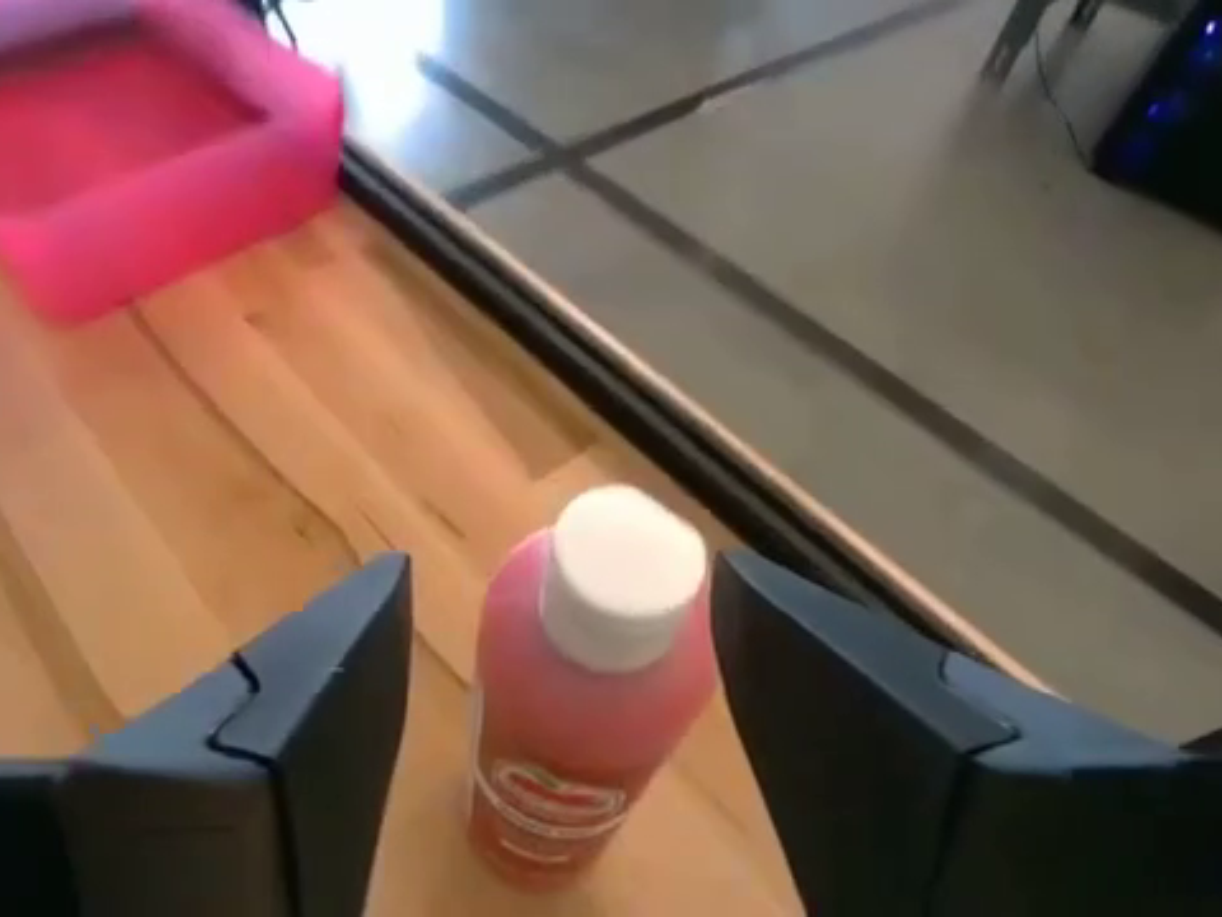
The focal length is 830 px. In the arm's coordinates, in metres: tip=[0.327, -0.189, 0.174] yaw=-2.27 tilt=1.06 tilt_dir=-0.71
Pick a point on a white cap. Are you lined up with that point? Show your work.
White cap: pixel (627, 551)
Where the gripper would land if it went straight down: (544, 782)
Error right in the image ≈ 0.011 m
Error up in the image ≈ 0.022 m
Image right, in the arm's axes = (cos(yaw), sin(yaw)) = (cos(-2.27), sin(-2.27)) = (-0.644, -0.765)
Image up, in the arm's axes = (-sin(yaw), cos(yaw)) = (0.765, -0.644)
Move = error right × image right + error up × image up = 0.011 × (-0.644, -0.765) + 0.022 × (0.765, -0.644) = (0.010, -0.023) m
Target = tip + move = (0.327, -0.189) + (0.010, -0.023) = (0.337, -0.212) m
Distance to move = √(0.010² + (-0.023)²) = 0.025 m
Lined up (within 0.02 m)? 0.025 ≥ 0.02, so no
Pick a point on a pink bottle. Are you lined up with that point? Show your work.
Pink bottle: pixel (594, 632)
Where the gripper would land if it went straight down: (544, 782)
Error right in the image ≈ 0.006 m
Error up in the image ≈ 0.013 m
Image right, in the arm's axes = (cos(yaw), sin(yaw)) = (cos(-2.27), sin(-2.27)) = (-0.644, -0.765)
Image up, in the arm's axes = (-sin(yaw), cos(yaw)) = (0.765, -0.644)
Move = error right × image right + error up × image up = 0.006 × (-0.644, -0.765) + 0.013 × (0.765, -0.644) = (0.006, -0.013) m
Target = tip + move = (0.327, -0.189) + (0.006, -0.013) = (0.333, -0.202) m
Distance to move = √(0.006² + (-0.013)²) = 0.014 m
Lined up (within 0.02 m)? 0.014 < 0.02, so yes
